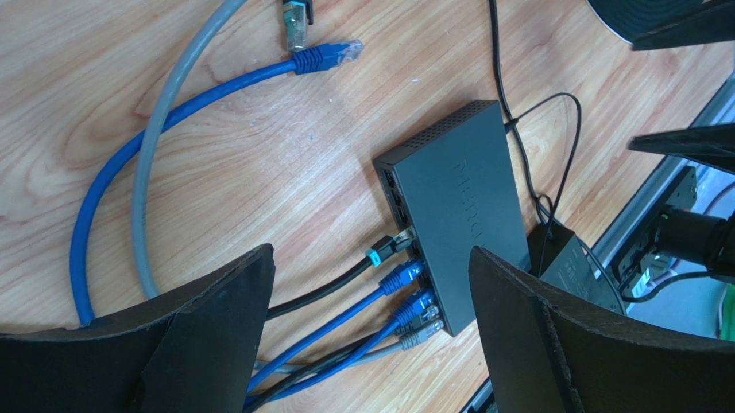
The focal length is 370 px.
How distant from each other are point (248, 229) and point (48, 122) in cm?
10.2

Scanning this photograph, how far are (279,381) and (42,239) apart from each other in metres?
0.153

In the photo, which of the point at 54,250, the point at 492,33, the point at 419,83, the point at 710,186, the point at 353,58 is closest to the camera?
the point at 54,250

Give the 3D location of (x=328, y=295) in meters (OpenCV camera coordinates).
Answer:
(-0.031, 0.058, 0.256)

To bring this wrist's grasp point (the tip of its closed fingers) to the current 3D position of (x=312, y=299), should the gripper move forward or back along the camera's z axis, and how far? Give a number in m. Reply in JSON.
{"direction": "forward", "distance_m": 0.080}

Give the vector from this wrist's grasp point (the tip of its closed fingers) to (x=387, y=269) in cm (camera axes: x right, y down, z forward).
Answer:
(1.2, 2.6, 12.9)

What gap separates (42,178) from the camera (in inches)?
6.43

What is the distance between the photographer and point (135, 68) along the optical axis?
171 mm

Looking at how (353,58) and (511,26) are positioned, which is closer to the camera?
(353,58)

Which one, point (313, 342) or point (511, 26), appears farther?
point (511, 26)

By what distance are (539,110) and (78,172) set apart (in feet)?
1.084

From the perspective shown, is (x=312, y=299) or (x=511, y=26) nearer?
(x=312, y=299)

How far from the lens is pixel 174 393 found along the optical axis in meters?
0.075

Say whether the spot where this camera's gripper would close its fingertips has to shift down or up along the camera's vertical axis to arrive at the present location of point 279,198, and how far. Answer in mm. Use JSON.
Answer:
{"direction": "up", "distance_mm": 26}

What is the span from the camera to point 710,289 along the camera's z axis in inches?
27.71

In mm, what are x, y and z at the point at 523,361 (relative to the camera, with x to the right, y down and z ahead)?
(39, 39, 96)

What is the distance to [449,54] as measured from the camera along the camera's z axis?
0.262 m

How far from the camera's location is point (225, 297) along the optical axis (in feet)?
0.329

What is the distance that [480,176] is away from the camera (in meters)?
0.272

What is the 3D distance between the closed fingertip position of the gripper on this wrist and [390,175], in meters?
0.103

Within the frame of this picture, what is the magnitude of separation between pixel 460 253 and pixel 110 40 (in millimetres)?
242

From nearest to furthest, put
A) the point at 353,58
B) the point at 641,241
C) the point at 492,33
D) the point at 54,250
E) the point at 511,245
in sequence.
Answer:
1. the point at 54,250
2. the point at 353,58
3. the point at 492,33
4. the point at 511,245
5. the point at 641,241

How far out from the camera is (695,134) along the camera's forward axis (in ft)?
0.634

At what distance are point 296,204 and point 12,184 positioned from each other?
0.424 ft

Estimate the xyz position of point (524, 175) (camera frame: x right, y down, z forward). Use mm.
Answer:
(138, -32, 337)

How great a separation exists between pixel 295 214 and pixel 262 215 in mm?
21

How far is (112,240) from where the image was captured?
0.598 ft
